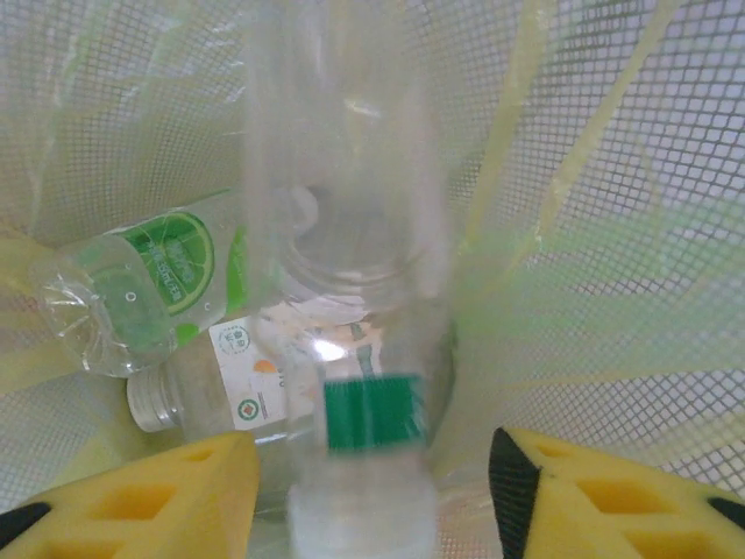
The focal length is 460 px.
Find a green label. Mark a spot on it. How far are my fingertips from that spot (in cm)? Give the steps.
Where the fingertips would meet: pixel (374, 453), depth ≈ 9.3 cm
Green label: pixel (175, 245), depth ≈ 20.5 cm
Forward = object depth - fingertip depth = 20.5 - 9.3 = 11.2 cm
Right of the fingertips ≈ -8.8 cm
Down from the fingertips ≈ -5.1 cm
Distance = √(forward² + right² + down²) = √(11.2² + (-8.8)² + (-5.1)²) = 15.1 cm
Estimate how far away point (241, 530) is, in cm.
8.3
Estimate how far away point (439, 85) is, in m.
0.165
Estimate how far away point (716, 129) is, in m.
0.105
